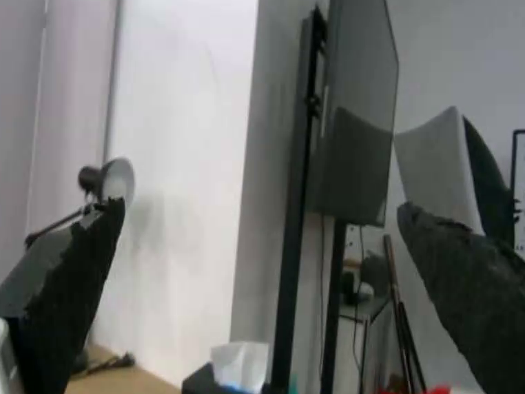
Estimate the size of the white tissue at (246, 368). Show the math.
True span: about 11.9 cm
Endpoints: (213, 367), (266, 369)
Span in the image = sqrt((266 - 213)^2 + (369 - 367)^2) = 53 px
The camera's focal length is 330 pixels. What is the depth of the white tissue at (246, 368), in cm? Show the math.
Distance = focal length * true span / span in the image = 330 * 11.9 / 53 = 74.1 cm
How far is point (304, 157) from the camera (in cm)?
87.0
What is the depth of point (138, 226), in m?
1.04
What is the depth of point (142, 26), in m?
1.04
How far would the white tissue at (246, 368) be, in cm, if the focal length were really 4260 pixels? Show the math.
Distance = focal length * true span / span in the image = 4260 * 11.9 / 53 = 956.5 cm
